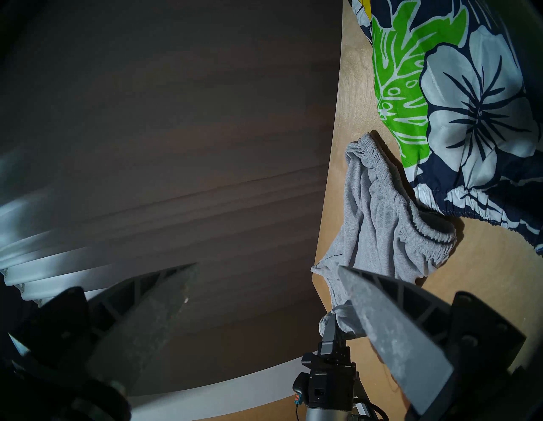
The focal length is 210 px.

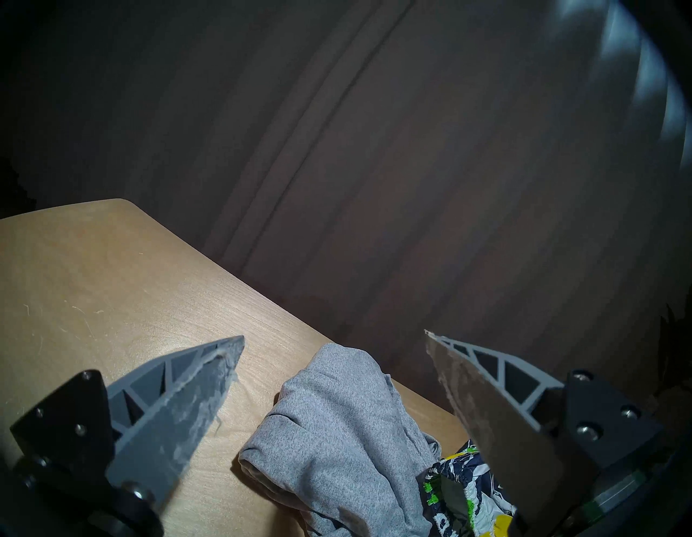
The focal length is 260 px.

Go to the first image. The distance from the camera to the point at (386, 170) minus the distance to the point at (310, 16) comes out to -38.6 cm.
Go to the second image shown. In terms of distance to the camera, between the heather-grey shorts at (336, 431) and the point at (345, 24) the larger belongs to the point at (345, 24).
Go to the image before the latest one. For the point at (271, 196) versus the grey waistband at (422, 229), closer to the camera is the grey waistband at (422, 229).
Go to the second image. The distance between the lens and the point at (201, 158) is 84.1 cm.
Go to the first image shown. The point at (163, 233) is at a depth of 105.8 cm.
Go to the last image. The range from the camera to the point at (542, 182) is 77.1 cm.
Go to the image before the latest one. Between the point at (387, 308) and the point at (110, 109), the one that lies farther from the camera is the point at (110, 109).
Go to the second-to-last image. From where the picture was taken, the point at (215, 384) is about 115.0 cm away.
